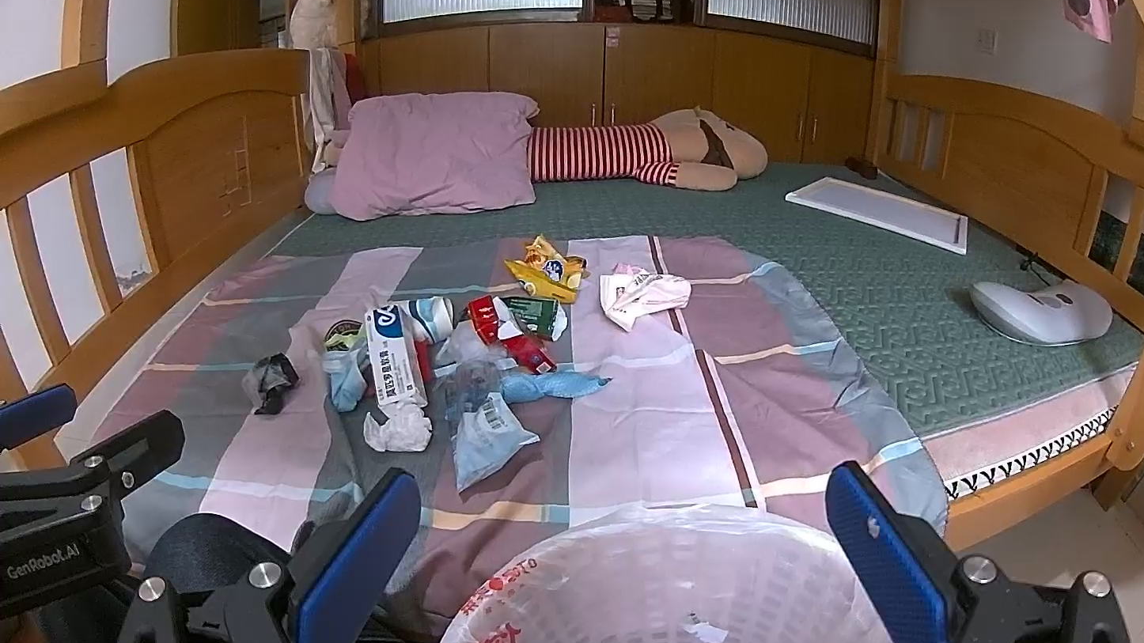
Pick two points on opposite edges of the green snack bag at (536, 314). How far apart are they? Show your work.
Physical size ≈ 8.3 cm
Endpoints: (504, 302), (565, 325)
Size in pixels = √((565 - 504)² + (325 - 302)²) = 65 px
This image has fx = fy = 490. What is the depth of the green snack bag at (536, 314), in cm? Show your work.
Distance from the camera = focal length · physical size / size in pixels = 490 · 8.3 / 65 = 62.6 cm
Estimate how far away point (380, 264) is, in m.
0.771
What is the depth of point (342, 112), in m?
1.163
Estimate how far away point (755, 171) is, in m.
1.337
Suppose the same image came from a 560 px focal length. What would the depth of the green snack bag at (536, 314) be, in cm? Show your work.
Distance from the camera = focal length · physical size / size in pixels = 560 · 8.3 / 65 = 71.5 cm
